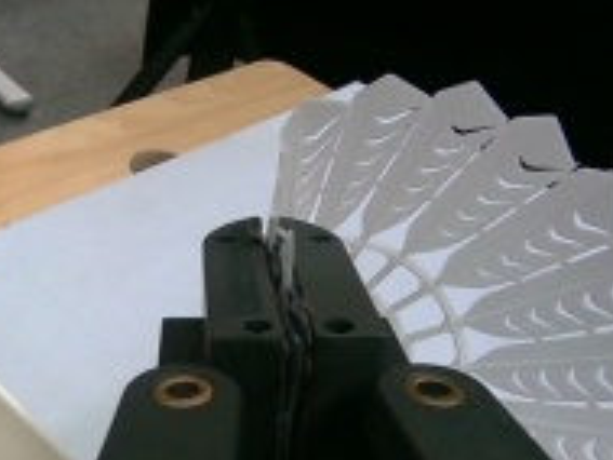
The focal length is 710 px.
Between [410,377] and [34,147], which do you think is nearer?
[410,377]

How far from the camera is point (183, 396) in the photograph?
0.073 meters

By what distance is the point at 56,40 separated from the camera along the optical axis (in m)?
1.907

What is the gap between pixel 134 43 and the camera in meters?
2.009

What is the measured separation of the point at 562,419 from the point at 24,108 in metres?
1.607

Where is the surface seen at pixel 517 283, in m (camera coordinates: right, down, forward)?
(0.047, 0.012, 0.170)

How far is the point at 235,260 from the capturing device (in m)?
0.101

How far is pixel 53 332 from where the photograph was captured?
35.5 centimetres

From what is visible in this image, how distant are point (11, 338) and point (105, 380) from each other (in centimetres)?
5.4

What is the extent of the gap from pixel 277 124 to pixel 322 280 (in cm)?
51.2

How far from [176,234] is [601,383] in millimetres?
327

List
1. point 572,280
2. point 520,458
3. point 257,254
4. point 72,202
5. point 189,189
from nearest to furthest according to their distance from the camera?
1. point 520,458
2. point 257,254
3. point 572,280
4. point 72,202
5. point 189,189

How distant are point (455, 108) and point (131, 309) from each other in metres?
0.267

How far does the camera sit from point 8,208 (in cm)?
44.7

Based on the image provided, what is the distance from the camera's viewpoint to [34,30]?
75.36 inches

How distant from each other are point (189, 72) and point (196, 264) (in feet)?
4.506

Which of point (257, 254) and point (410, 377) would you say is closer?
point (410, 377)

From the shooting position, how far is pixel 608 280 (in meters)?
0.159

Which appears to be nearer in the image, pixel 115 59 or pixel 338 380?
pixel 338 380

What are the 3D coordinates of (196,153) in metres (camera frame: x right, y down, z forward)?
(-0.084, -0.057, 0.528)

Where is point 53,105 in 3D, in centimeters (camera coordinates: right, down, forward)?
(-61.3, -30.4, 165.3)

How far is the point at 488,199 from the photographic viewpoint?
170 millimetres

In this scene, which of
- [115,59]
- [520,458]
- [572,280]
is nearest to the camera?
[520,458]
